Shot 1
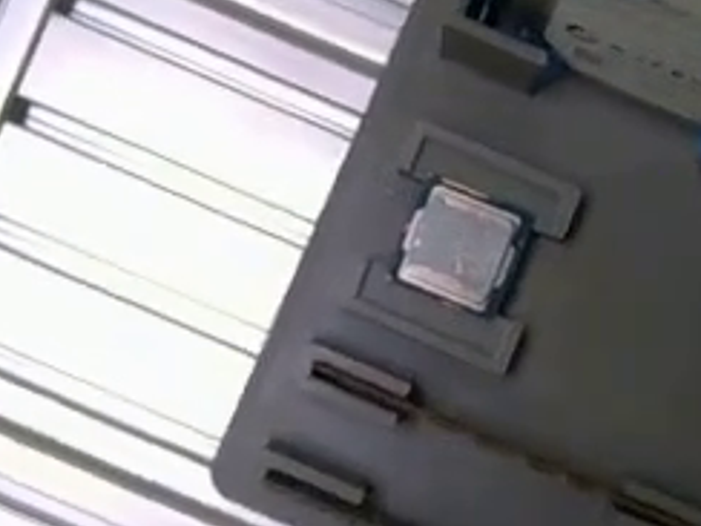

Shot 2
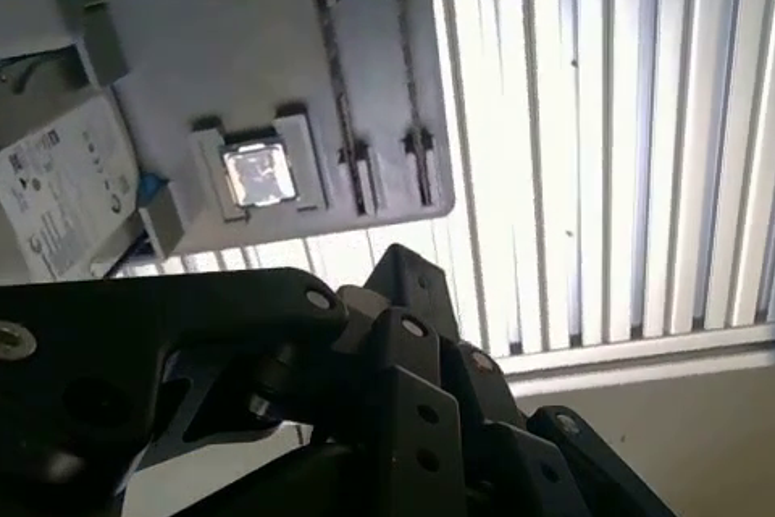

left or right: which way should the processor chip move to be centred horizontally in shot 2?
right
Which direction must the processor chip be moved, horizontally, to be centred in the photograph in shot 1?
left
